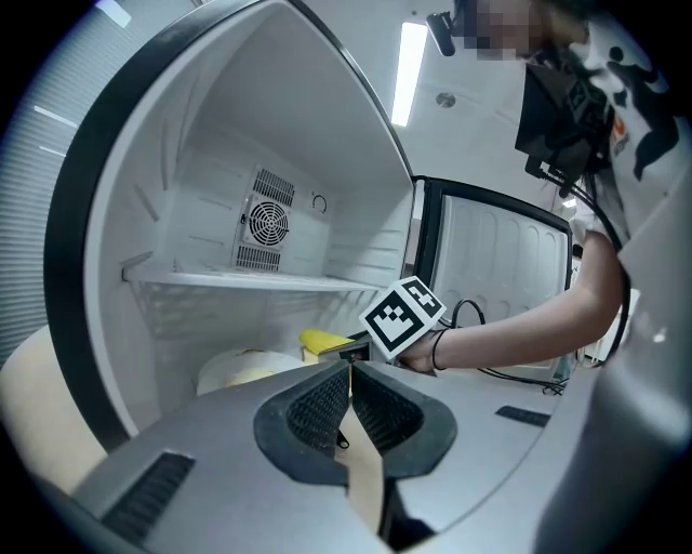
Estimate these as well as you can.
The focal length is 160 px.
depth reading for the corn at pixel 322,342 - 275 millimeters
camera-to-point at 435,263 distance - 289 millimeters
depth of the point at 343,240 - 391 millimeters
nearer of the point at 253,369 and the point at 391,259 - The point at 253,369
distance between the corn at pixel 322,342 and the point at 347,216 - 290 millimeters
distant one of the point at 265,260, the point at 347,216 - The point at 347,216
Euclidean distance the point at 265,260 to the point at 343,240 - 186 millimeters
